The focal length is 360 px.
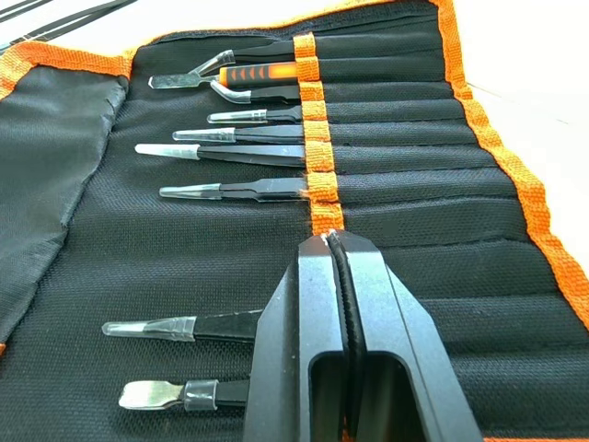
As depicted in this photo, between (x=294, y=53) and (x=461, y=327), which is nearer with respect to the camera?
(x=461, y=327)

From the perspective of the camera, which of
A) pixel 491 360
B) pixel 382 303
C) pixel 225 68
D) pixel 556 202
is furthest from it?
pixel 225 68

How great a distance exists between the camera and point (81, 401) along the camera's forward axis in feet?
0.309

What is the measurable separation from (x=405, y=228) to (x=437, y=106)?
0.072 m

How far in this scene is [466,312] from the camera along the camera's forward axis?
9.9 cm

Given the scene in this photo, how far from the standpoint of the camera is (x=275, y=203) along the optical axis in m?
0.130

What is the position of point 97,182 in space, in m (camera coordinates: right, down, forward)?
(-0.077, -0.014, 0.142)

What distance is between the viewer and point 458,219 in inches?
4.62

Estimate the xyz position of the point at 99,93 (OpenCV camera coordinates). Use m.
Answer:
(-0.093, -0.060, 0.173)

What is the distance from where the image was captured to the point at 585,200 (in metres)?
0.119

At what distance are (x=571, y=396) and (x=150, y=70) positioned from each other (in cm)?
21.1

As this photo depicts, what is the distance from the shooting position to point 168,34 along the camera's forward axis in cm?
19.9

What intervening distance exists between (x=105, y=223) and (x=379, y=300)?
103 mm

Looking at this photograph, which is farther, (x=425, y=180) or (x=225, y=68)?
(x=225, y=68)

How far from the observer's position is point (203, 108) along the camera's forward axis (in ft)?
0.548

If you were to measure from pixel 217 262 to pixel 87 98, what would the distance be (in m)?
0.114

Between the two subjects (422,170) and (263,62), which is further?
(263,62)

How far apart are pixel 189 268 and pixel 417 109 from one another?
116 mm

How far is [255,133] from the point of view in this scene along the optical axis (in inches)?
5.99

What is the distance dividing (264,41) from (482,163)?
127 mm

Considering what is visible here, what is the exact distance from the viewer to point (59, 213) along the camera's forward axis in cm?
12.8

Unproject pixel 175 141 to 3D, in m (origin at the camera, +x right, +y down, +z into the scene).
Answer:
(-0.050, -0.033, 0.154)

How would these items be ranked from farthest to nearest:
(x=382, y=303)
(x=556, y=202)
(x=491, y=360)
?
(x=556, y=202)
(x=491, y=360)
(x=382, y=303)
